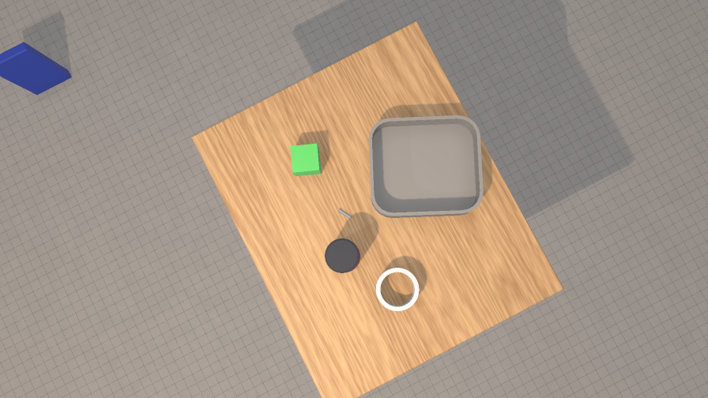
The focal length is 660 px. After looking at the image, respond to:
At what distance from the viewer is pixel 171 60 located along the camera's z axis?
2419mm

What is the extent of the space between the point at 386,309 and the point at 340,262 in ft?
0.60

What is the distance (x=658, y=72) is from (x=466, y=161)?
4.033 ft

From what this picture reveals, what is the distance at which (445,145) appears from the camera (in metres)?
1.53

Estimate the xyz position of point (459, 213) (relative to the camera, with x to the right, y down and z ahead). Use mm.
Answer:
(233, 32, 1459)

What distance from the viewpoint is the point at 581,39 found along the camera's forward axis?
237.9cm

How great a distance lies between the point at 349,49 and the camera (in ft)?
7.88

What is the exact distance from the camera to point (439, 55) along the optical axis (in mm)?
2390

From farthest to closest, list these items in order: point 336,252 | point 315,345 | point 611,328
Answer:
point 611,328, point 315,345, point 336,252

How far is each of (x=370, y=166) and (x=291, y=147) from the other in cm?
18.3

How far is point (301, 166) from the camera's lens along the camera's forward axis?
58.23 inches

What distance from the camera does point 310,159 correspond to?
4.855ft

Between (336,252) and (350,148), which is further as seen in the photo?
(350,148)

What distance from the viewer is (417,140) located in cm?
153.5

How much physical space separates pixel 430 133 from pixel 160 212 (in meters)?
1.22

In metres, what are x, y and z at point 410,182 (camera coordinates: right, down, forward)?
(0.130, -0.037, 1.526)

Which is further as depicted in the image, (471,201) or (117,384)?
(117,384)
